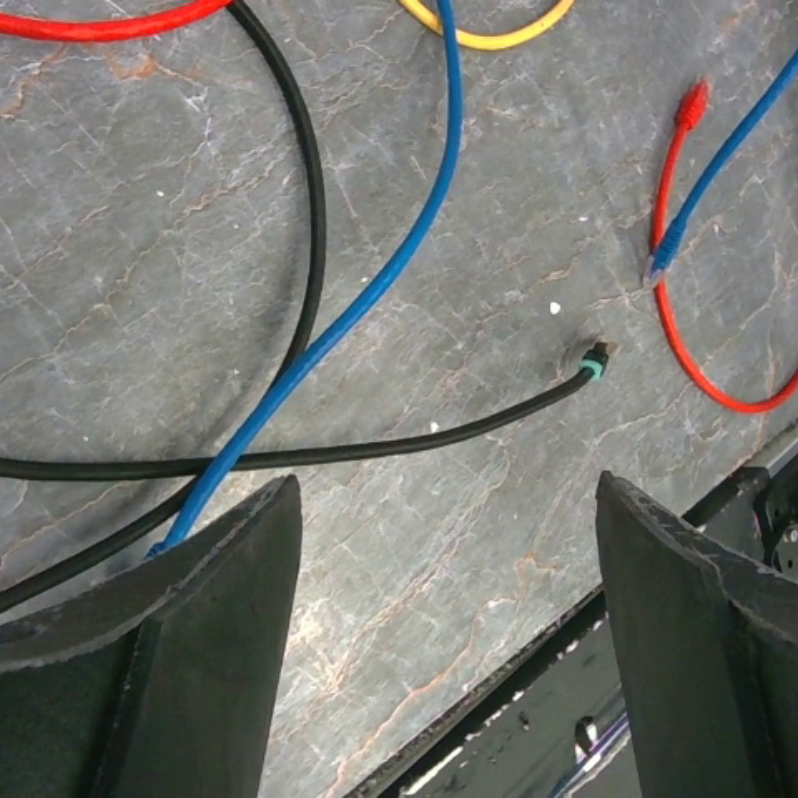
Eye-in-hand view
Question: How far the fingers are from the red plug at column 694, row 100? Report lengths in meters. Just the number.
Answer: 0.386

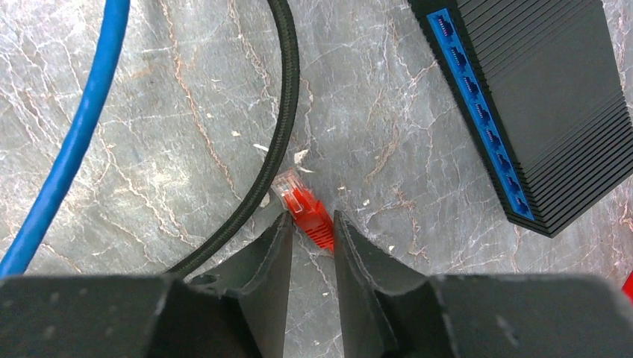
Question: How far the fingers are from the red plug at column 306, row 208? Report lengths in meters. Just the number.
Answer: 0.006

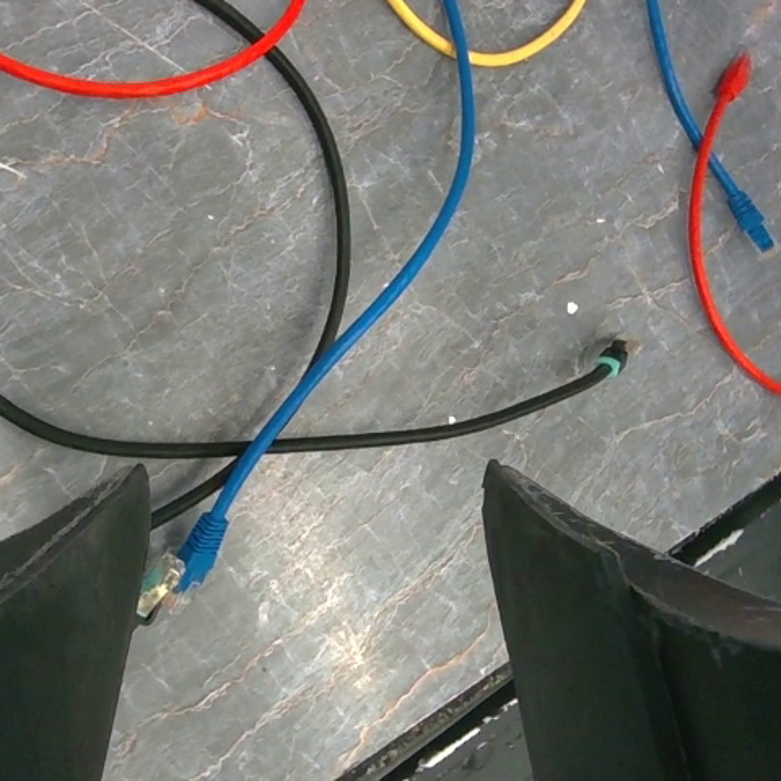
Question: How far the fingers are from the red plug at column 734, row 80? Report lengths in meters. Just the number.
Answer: 0.427

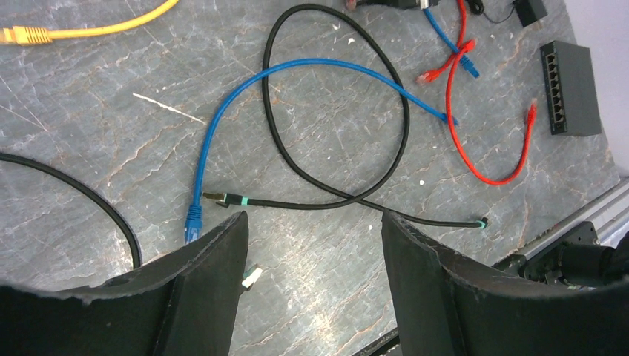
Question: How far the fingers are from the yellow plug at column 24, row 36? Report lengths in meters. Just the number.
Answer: 0.300

